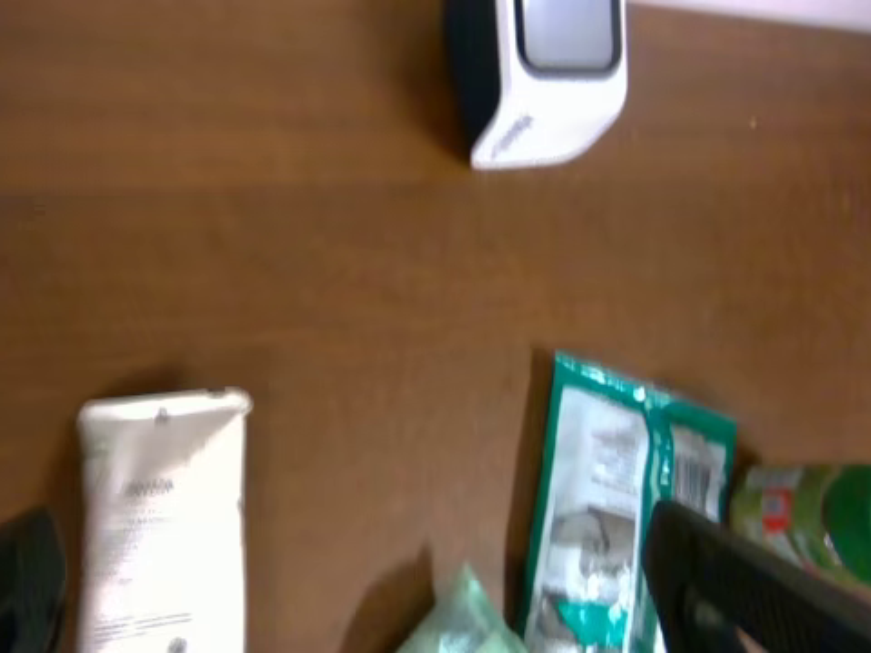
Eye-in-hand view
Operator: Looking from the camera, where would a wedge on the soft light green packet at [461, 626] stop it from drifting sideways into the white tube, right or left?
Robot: left
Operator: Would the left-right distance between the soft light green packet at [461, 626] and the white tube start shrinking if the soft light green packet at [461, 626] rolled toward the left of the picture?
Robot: yes
